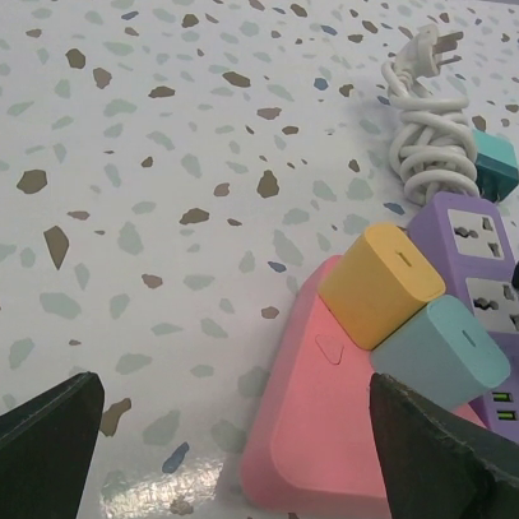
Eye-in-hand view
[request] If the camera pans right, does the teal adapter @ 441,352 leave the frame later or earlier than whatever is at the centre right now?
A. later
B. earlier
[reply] A
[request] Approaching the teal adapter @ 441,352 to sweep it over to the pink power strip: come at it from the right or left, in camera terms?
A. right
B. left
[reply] A
